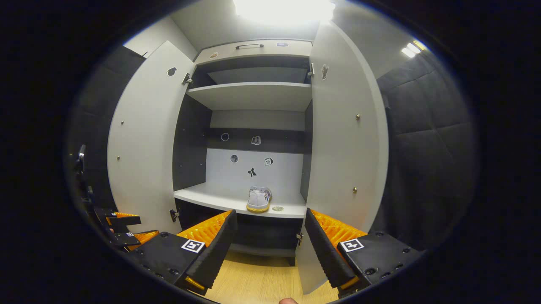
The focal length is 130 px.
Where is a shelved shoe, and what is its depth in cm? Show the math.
Location: (258, 199)
Opposite edges: (247, 197), (270, 201)
Size in the image = √((270 − 247)² + (201 − 197)²) = 23 px
Actual size ≈ 6.7 cm
Distance from the camera = focal length × actual size / size in the image = 130 × 6.7 / 23 = 37.9 cm
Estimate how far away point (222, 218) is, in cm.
11.7
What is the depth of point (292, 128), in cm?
62.2
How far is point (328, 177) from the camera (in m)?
0.226
